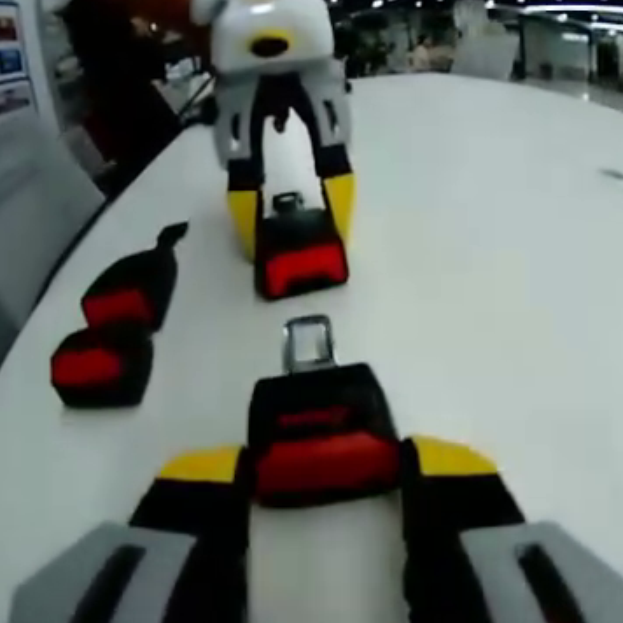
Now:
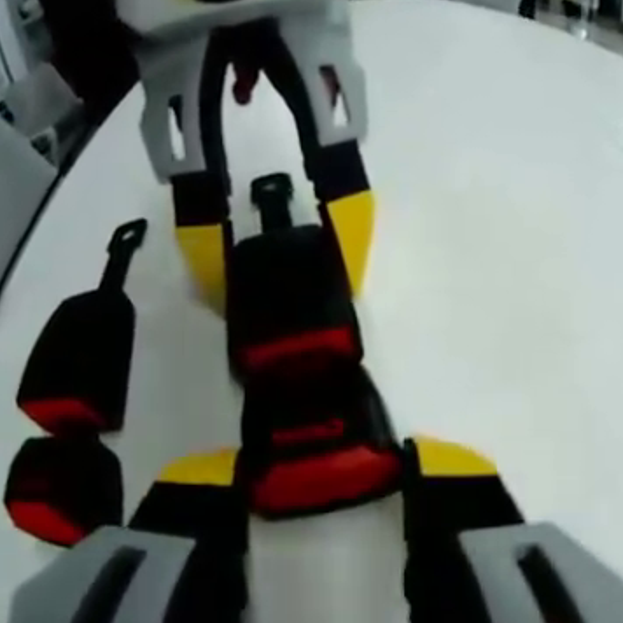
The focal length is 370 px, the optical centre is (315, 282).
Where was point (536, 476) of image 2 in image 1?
[489, 348]
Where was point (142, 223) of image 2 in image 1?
[185, 224]
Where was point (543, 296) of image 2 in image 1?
[490, 248]
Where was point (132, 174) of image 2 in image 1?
[173, 199]
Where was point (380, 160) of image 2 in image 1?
[370, 182]
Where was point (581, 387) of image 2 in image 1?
[525, 297]
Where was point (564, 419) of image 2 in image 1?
[510, 314]
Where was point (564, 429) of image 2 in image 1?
[511, 320]
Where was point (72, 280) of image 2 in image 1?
hidden
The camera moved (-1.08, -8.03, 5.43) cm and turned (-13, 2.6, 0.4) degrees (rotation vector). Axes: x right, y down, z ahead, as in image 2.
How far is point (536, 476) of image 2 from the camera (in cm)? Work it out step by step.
In image 1: (489, 348)
Lens distortion: too large to triangulate
Estimated depth ≈ 10.8 cm
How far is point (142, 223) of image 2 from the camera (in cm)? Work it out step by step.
In image 1: (185, 224)
Lens distortion: too large to triangulate
Estimated depth ≈ 23.9 cm
